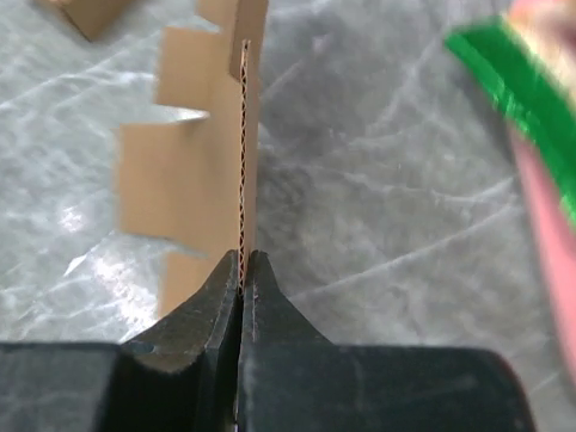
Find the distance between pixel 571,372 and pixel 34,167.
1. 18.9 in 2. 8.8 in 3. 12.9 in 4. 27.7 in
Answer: 1.
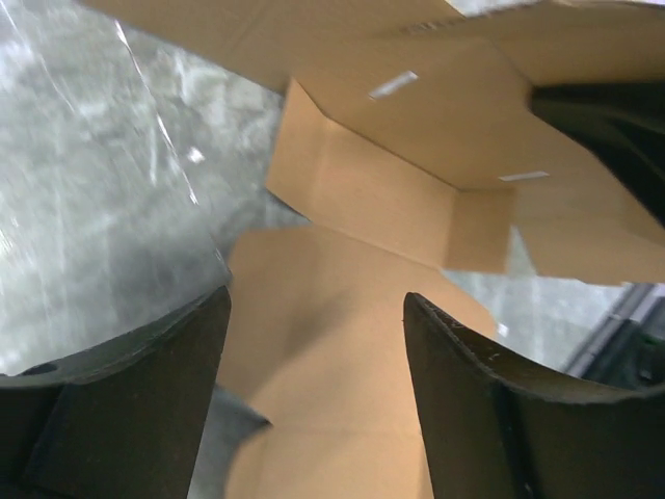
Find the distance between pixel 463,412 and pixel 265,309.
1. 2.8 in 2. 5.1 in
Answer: 2.
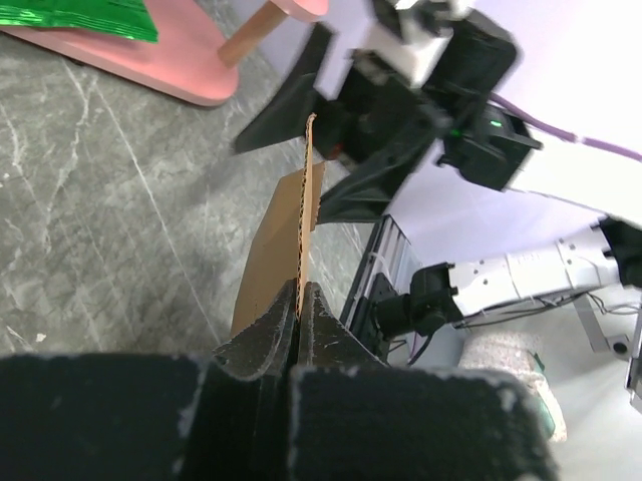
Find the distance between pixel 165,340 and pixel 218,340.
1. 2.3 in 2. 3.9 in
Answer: 1.
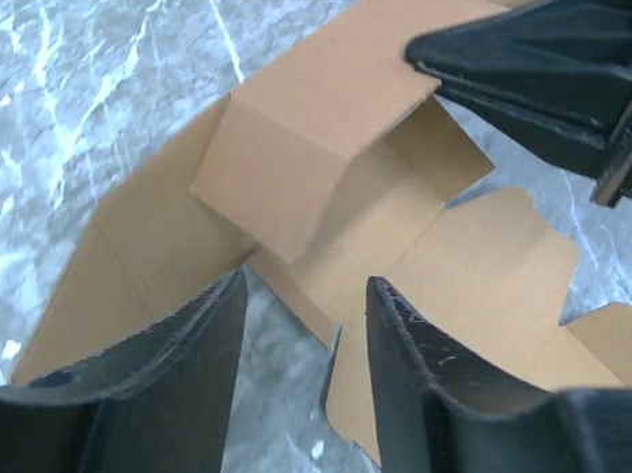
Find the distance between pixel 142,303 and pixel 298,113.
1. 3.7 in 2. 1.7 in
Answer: 1.
